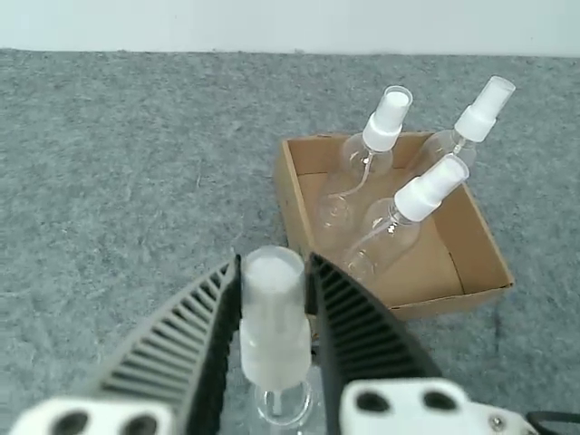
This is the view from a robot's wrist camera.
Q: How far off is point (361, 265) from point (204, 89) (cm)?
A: 28.5 centimeters
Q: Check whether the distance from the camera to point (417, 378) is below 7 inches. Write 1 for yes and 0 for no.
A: 1
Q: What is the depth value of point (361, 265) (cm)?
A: 35.4 centimeters
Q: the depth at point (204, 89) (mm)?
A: 486 millimeters
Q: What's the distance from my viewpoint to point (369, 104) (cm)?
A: 51.9 centimeters
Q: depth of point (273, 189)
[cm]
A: 42.5 centimeters
